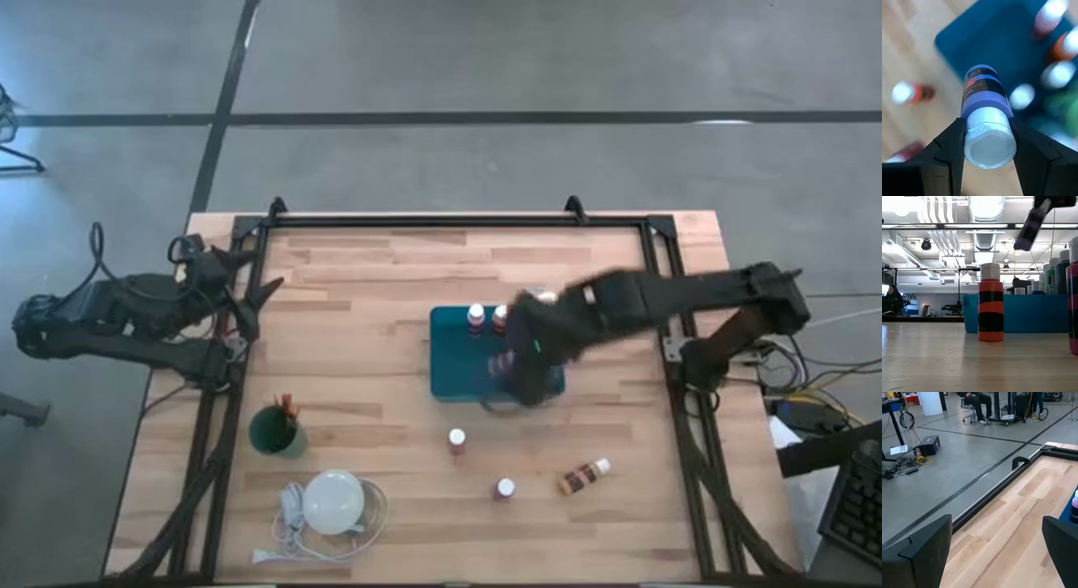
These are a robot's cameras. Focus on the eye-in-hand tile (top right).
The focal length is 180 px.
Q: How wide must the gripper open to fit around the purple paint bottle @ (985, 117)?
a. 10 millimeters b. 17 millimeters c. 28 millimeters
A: c. 28 millimeters
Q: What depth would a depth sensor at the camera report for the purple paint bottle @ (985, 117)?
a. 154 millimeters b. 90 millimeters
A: b. 90 millimeters
